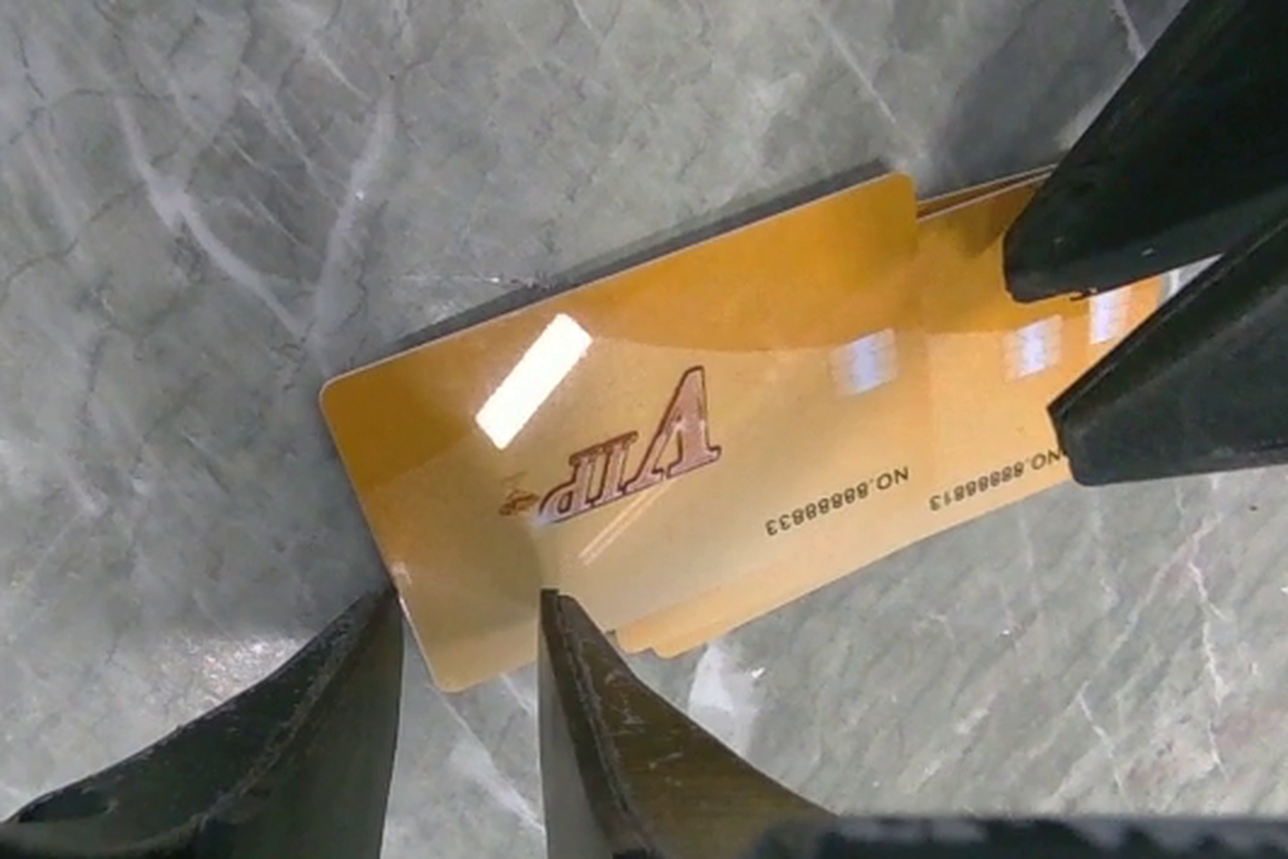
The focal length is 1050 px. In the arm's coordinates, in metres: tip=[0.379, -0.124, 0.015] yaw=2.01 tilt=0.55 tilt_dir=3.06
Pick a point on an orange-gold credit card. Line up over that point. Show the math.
Orange-gold credit card: at (599, 448)
Spot straight below the gripper: (459, 600)
Offset right in the image ≈ 0.020 m
Offset up in the image ≈ 0.022 m
Image right, in the arm's axes = (cos(yaw), sin(yaw)) = (cos(2.01), sin(2.01)) = (-0.425, 0.905)
Image up, in the arm's axes = (-sin(yaw), cos(yaw)) = (-0.905, -0.425)
Move = offset right × image right + offset up × image up = 0.020 × (-0.425, 0.905) + 0.022 × (-0.905, -0.425) = (-0.028, 0.009) m
Target = tip + move = (0.379, -0.124) + (-0.028, 0.009) = (0.351, -0.115) m
Distance to move = √((-0.028)² + 0.009²) = 0.029 m
Lined up before the move (within 0.02 m)? 0.029 ≥ 0.02, so no
